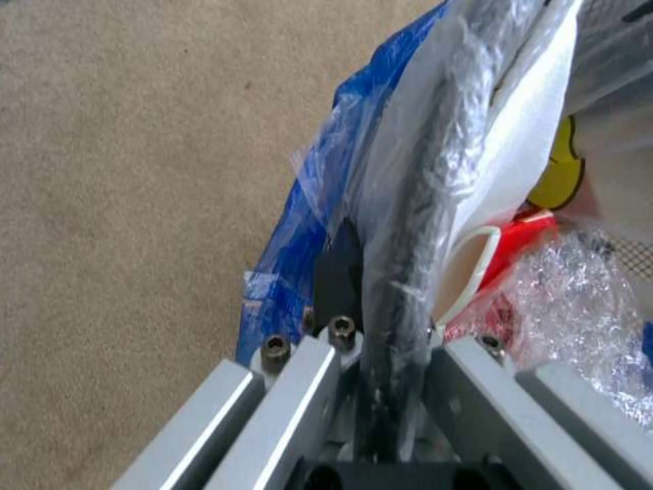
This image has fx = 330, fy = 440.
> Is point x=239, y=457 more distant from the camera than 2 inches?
yes
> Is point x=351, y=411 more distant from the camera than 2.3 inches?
yes
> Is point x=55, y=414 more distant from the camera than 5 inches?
yes
